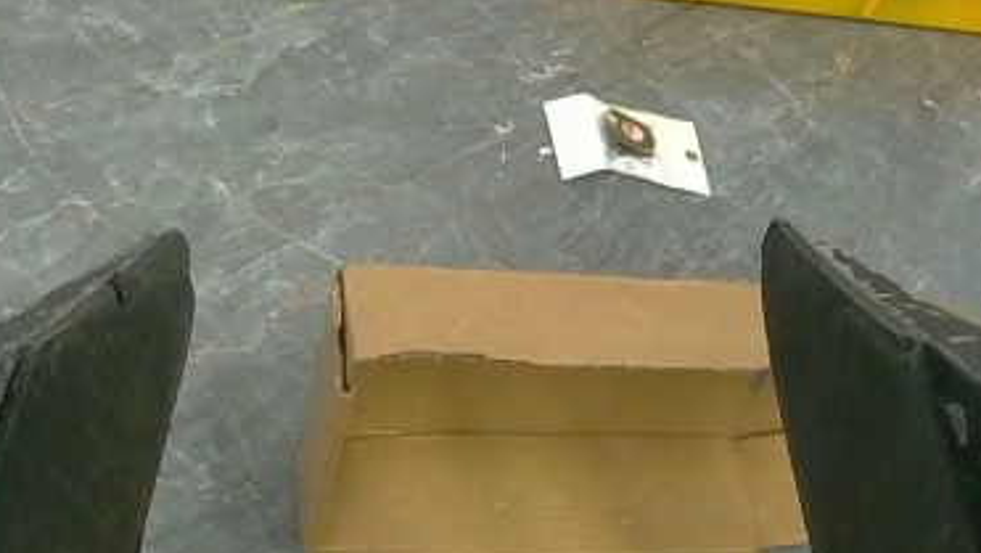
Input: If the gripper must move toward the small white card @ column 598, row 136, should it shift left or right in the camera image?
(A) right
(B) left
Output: A
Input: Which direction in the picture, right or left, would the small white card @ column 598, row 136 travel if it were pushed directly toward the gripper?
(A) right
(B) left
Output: B
